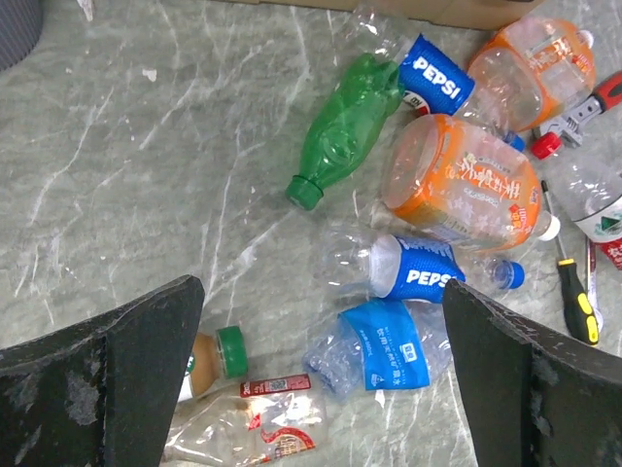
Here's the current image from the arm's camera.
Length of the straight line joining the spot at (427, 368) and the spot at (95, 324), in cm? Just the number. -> 33.0
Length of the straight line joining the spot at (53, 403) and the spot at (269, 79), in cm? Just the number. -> 38.3
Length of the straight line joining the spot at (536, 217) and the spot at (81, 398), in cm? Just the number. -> 41.8
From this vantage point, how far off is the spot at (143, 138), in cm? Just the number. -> 37.3
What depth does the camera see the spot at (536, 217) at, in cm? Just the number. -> 40.0
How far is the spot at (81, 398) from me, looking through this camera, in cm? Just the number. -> 8.3
